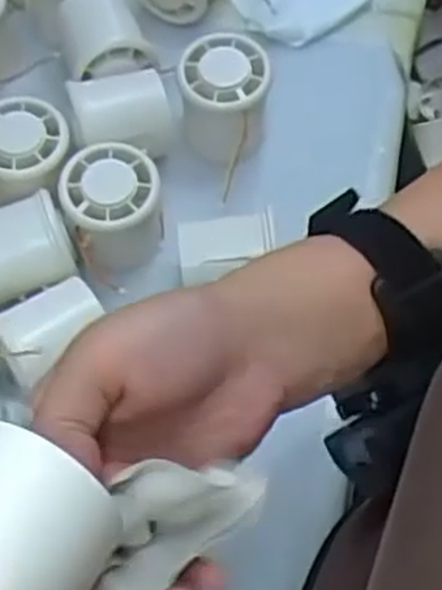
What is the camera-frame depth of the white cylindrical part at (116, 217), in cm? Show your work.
Edge pixels: (110, 143), (110, 274)
True size across the line of sight ≈ 7.7 cm
Size in the image = 274 - 143 = 131 px
Focal length ≈ 870 px
Distance = focal length · true size / size in the image = 870 · 7.7 / 131 = 51.1 cm
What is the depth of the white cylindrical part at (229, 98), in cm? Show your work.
Edge pixels: (223, 31), (223, 166)
True size across the line of sight ≈ 8.2 cm
Size in the image = 166 - 31 = 135 px
Distance = focal length · true size / size in the image = 870 · 8.2 / 135 = 52.8 cm
